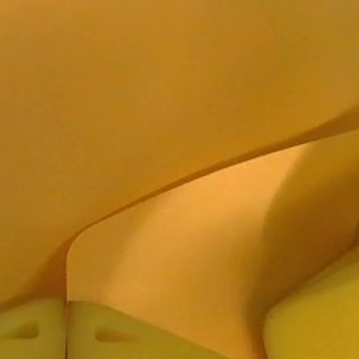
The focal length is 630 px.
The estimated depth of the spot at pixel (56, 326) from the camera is 83 mm.
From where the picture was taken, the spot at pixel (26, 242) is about 95 mm away.
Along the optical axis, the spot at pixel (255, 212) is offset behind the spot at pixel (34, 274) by 21 mm.
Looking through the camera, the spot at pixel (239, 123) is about 117 mm away.
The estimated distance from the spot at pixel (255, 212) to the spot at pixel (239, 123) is 16 mm.
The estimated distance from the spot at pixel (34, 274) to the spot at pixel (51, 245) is 5 mm.
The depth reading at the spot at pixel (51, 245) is 97 mm.
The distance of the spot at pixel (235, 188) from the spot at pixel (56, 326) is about 45 mm.
